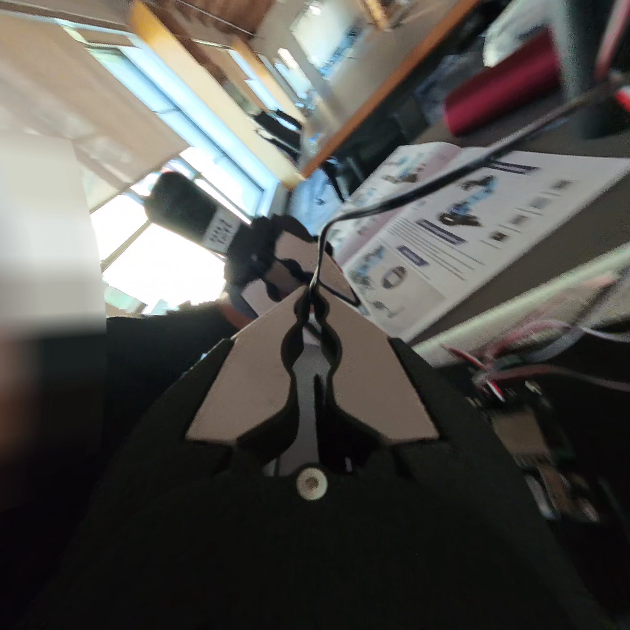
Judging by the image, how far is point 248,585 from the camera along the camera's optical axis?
40 mm

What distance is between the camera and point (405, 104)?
83.2cm

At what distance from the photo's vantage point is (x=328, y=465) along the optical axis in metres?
0.23

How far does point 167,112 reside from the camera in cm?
362.1

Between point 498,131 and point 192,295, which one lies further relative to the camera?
point 192,295

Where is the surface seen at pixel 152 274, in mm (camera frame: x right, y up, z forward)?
(-1335, 329, 2167)

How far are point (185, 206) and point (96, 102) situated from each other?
10.710ft

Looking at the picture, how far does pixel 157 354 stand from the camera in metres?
0.39

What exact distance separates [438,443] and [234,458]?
4.8 cm

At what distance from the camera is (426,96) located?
2557 mm

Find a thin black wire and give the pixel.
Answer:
(408, 198)

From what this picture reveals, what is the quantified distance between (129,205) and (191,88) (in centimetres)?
267.2

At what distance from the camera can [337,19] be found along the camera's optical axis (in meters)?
4.88

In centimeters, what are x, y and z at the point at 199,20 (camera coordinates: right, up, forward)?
(-206.7, 524.3, 471.1)

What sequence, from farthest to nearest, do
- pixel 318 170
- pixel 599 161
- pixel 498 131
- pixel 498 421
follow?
pixel 318 170, pixel 498 131, pixel 599 161, pixel 498 421

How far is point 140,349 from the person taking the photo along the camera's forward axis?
14.92 inches

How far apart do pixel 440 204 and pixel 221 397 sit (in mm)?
372

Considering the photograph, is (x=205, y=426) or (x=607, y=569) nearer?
(x=205, y=426)
